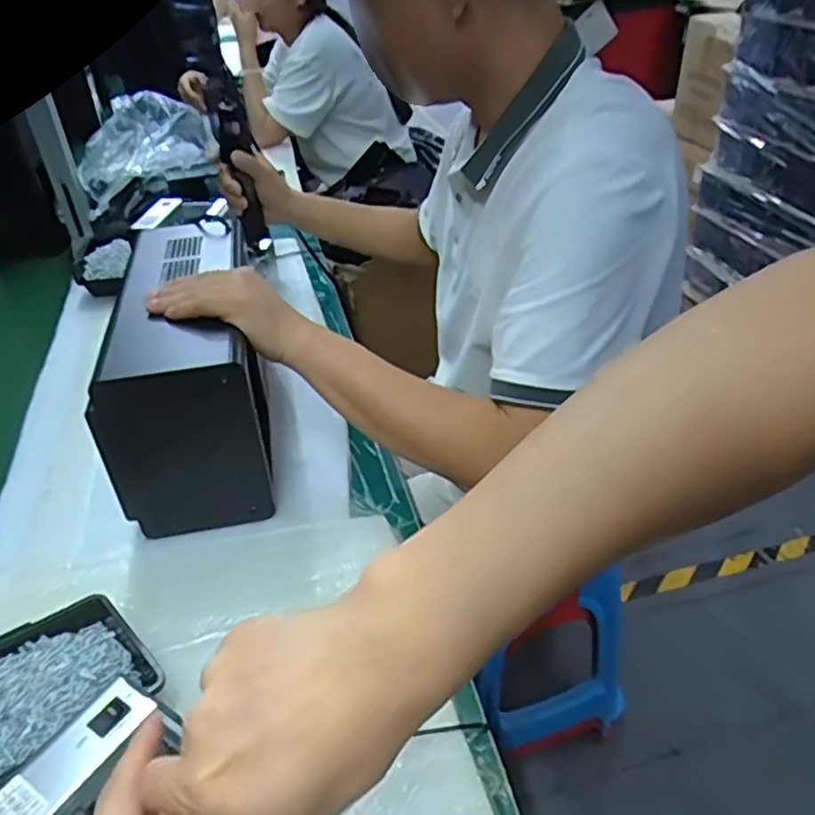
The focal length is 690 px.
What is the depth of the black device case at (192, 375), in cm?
78.0
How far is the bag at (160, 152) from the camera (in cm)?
134.3
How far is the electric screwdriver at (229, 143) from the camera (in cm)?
100.0
